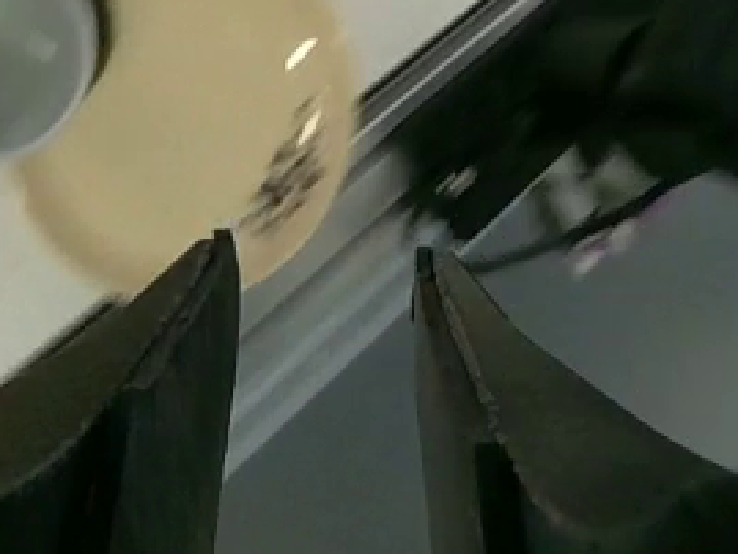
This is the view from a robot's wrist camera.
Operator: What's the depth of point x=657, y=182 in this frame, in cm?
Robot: 46.8cm
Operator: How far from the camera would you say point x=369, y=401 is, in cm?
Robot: 52.2cm
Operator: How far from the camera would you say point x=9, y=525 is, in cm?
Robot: 6.5cm
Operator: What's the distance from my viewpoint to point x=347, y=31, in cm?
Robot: 46.9cm
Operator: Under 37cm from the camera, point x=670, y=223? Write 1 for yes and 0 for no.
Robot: 0
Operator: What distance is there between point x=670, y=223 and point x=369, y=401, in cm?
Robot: 22.2cm
